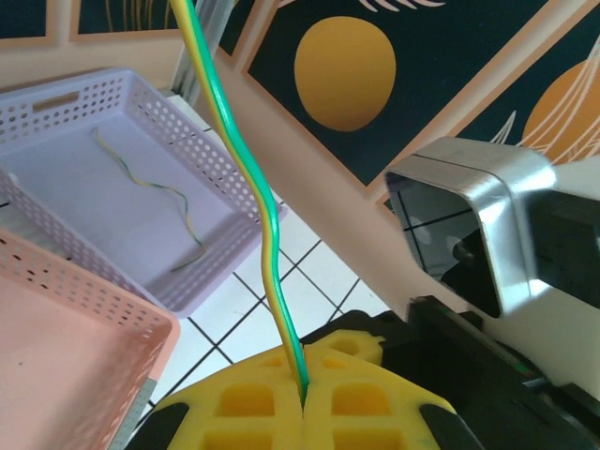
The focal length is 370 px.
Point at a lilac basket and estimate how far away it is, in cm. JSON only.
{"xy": [122, 230], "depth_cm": 49.8}
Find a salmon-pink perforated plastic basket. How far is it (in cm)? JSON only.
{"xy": [86, 347], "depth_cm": 39.9}
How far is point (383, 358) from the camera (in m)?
0.12
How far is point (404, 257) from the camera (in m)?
0.69
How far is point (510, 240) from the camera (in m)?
0.09
